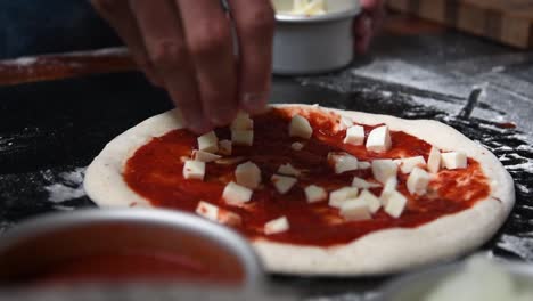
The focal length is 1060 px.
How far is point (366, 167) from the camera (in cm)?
70.0
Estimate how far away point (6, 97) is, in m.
0.831
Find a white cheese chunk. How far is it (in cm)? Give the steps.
Location: (355, 210)
Edge pixels: (339, 209), (369, 212)
Apparent span = sqrt((369 - 339)^2 + (212 - 209)^2) = 30 px
Real span: about 1.8 cm
Depth = focal length * real span / apparent span = 1060 * 1.8 / 30 = 63.6 cm
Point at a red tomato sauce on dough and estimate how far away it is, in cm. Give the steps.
Location: (314, 167)
Edge pixels: (126, 170), (489, 190)
Apparent span = sqrt((489 - 126)^2 + (190 - 170)^2) = 364 px
Real span: about 23.1 cm
Depth = focal length * real span / apparent span = 1060 * 23.1 / 364 = 67.3 cm
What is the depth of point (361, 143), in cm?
74.5
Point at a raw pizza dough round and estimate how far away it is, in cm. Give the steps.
Location: (361, 249)
Edge pixels: (84, 180), (501, 221)
Apparent span = sqrt((501 - 84)^2 + (221 - 180)^2) = 419 px
Real span: about 24.6 cm
Depth = focal length * real span / apparent span = 1060 * 24.6 / 419 = 62.2 cm
